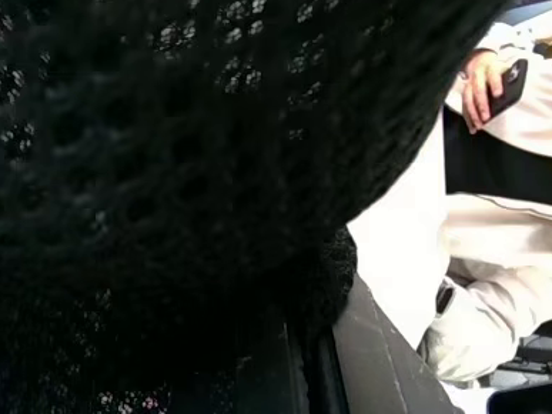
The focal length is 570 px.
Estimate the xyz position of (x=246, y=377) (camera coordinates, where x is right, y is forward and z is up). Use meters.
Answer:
(-0.003, 0.063, -0.019)

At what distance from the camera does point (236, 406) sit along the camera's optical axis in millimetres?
60

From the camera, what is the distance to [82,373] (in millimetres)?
76

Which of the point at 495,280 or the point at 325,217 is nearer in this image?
the point at 325,217

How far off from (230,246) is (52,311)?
2.9 centimetres

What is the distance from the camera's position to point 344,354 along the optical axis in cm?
6.6

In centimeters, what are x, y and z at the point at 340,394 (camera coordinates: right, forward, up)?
(0.7, 6.3, -2.1)

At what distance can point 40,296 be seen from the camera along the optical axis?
7.1cm

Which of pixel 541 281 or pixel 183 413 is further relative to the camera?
pixel 541 281

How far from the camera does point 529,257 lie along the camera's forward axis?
968 millimetres

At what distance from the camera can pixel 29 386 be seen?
0.238 ft

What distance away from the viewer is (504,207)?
3.248ft

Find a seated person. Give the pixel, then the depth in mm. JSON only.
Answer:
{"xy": [532, 216], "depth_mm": 986}

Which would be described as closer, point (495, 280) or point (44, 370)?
point (44, 370)

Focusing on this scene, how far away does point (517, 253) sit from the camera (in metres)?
0.972
